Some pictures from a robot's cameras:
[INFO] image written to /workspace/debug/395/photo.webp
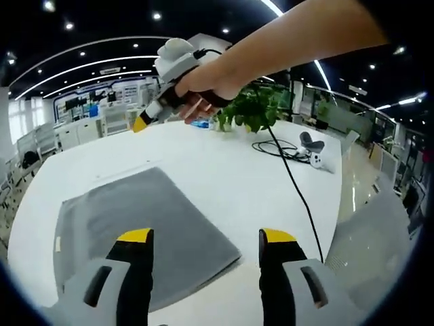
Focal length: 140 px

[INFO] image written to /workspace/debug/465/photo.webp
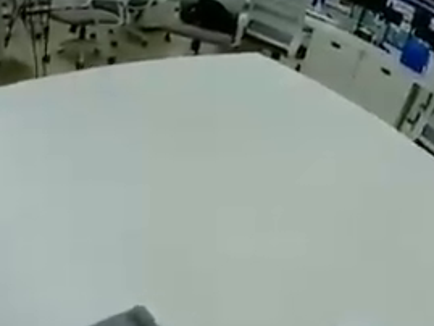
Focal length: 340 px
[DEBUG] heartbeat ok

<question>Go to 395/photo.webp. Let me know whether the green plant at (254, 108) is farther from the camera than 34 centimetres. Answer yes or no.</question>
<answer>yes</answer>
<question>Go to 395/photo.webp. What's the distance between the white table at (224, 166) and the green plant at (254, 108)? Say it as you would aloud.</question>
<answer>thirty-six centimetres</answer>
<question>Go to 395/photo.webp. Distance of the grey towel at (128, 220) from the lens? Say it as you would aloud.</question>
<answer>twenty-six centimetres</answer>
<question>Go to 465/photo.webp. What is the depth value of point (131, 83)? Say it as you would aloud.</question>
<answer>forty-seven centimetres</answer>
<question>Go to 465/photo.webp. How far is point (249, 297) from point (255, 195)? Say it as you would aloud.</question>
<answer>twelve centimetres</answer>
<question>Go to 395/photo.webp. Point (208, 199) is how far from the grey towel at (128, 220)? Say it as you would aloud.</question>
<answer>nineteen centimetres</answer>
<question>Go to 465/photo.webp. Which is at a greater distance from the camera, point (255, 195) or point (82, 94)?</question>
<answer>point (82, 94)</answer>
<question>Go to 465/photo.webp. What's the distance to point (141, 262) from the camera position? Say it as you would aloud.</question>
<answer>twenty-two centimetres</answer>
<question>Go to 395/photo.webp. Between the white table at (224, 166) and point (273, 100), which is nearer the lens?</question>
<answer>the white table at (224, 166)</answer>
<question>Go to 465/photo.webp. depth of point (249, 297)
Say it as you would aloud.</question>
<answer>twenty-two centimetres</answer>
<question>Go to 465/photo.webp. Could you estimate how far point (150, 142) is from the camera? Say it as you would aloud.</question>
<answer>thirty-four centimetres</answer>
